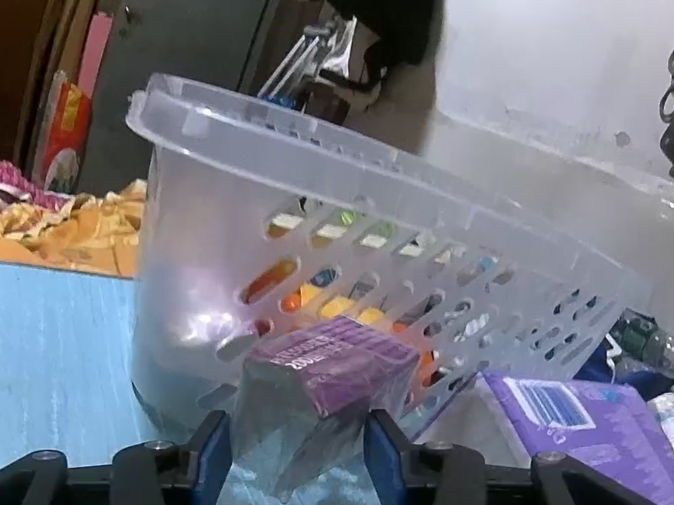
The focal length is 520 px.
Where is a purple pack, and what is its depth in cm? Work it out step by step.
Location: (310, 383)
Edges: (272, 337), (356, 438)
Span in pixels = sqrt((356 - 272)^2 + (438 - 337)^2) = 131 px
Real span: about 4.1 cm
Distance = focal length * real span / span in pixels = 520 * 4.1 / 131 = 16.3 cm
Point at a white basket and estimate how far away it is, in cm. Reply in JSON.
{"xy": [252, 187], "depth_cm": 16.7}
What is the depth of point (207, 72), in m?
2.46
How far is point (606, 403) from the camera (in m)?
0.18
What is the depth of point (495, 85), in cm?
108.6
